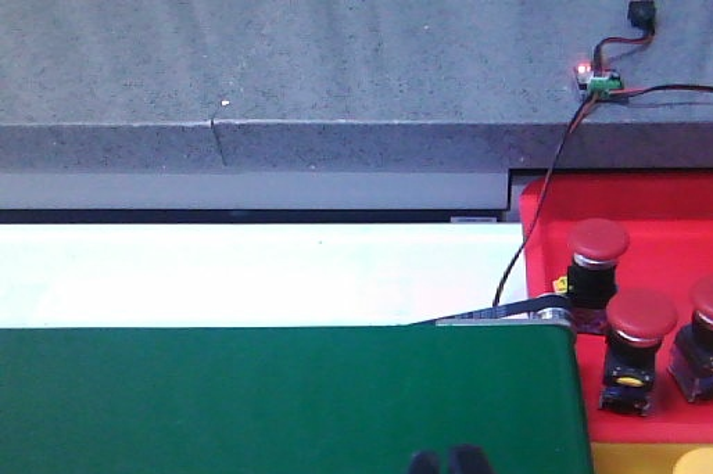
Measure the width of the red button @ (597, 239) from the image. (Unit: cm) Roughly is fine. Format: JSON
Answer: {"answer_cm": 4}
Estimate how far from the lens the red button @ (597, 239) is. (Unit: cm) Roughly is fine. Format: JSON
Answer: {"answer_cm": 42}
